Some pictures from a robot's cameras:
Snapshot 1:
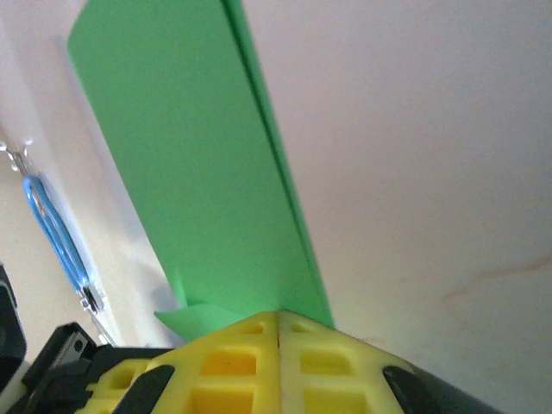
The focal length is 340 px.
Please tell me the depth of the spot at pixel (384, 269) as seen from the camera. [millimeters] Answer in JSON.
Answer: {"estimate_mm": 60}
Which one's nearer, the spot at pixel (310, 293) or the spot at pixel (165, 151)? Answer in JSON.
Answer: {"estimate": "spot at pixel (310, 293)"}
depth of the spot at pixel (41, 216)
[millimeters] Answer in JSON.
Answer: {"estimate_mm": 502}
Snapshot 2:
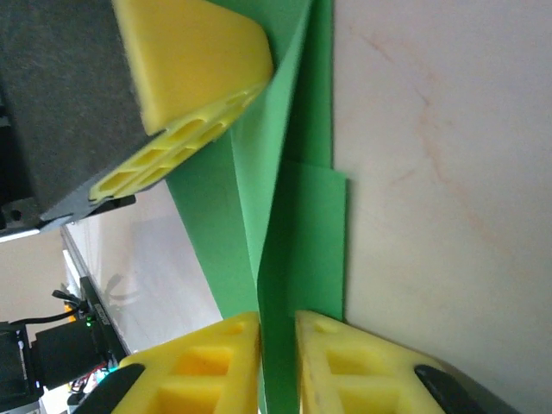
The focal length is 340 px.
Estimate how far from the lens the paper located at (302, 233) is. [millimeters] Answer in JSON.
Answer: {"estimate_mm": 93}
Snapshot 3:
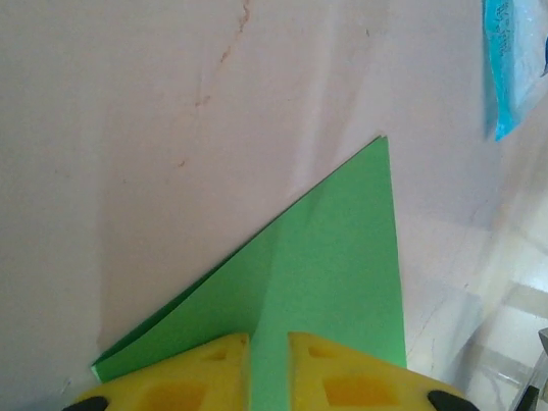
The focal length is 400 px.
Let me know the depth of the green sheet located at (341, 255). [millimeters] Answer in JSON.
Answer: {"estimate_mm": 118}
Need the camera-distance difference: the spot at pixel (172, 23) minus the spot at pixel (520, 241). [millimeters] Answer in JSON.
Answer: {"estimate_mm": -219}
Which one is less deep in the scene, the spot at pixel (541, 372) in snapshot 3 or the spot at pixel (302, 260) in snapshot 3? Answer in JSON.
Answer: {"estimate": "spot at pixel (302, 260) in snapshot 3"}
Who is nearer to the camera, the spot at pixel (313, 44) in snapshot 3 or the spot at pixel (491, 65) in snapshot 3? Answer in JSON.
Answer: {"estimate": "spot at pixel (313, 44) in snapshot 3"}
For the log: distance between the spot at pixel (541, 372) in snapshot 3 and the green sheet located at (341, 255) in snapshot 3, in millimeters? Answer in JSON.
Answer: {"estimate_mm": 529}
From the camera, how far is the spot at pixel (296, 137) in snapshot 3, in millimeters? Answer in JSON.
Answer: {"estimate_mm": 93}
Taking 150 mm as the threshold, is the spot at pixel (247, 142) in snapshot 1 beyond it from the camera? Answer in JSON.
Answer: {"estimate": false}
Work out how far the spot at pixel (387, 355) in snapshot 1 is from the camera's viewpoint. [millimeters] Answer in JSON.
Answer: {"estimate_mm": 67}
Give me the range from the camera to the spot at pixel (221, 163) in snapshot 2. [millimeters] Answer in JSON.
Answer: {"estimate_mm": 123}
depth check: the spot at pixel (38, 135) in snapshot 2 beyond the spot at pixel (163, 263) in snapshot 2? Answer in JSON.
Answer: {"estimate": false}
